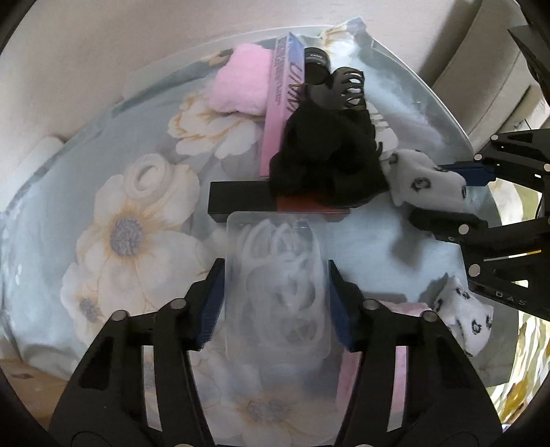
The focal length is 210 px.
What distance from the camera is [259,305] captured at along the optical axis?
4.13 inches

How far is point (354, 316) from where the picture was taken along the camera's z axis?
74 mm

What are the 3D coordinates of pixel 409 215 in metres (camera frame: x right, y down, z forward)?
(0.097, -0.007, 0.129)

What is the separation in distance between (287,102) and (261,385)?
0.20m

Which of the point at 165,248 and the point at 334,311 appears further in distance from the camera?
the point at 165,248

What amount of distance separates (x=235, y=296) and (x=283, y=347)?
0.124ft

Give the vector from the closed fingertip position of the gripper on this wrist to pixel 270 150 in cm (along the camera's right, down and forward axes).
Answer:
(-0.2, -8.3, 0.2)

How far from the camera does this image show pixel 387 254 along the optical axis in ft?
0.40

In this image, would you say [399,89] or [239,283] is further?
[399,89]

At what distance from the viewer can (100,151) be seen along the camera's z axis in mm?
155

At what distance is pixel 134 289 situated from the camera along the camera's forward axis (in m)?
0.12

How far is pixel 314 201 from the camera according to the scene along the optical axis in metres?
0.12

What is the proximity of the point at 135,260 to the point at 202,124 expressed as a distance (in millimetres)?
117

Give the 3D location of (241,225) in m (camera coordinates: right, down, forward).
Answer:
(-0.018, 0.000, 0.118)

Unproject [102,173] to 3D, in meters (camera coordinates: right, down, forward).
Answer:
(-0.163, -0.049, 0.147)

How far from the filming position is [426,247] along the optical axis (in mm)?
121

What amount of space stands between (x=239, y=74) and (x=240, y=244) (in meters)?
0.15

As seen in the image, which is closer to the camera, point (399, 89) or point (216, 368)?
point (216, 368)

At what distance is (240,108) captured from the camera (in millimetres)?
152

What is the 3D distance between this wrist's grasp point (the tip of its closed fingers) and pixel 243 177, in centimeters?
7.1

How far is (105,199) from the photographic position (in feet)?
0.46

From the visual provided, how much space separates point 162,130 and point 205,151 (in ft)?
0.18

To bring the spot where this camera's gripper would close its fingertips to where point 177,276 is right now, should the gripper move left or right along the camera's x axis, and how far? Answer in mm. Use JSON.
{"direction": "left", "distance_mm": 62}

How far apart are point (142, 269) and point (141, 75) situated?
0.22m

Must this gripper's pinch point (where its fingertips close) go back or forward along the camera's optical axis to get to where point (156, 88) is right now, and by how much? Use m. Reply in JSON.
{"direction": "forward", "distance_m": 0.041}
